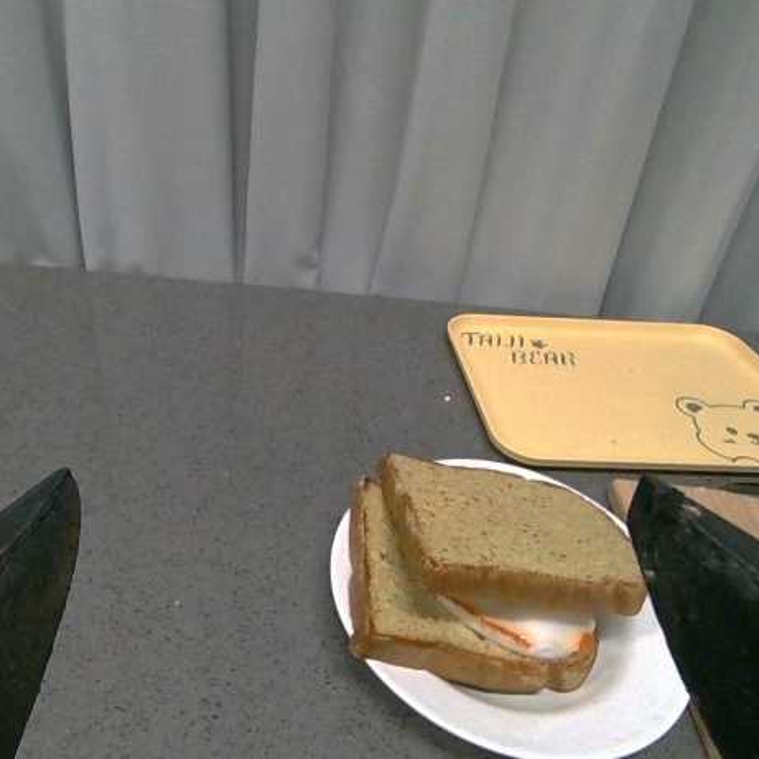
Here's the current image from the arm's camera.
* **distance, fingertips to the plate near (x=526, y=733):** 28 centimetres
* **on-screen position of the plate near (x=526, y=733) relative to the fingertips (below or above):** below
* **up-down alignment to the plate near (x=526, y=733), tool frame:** 24 centimetres down
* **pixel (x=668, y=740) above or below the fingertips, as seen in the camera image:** below
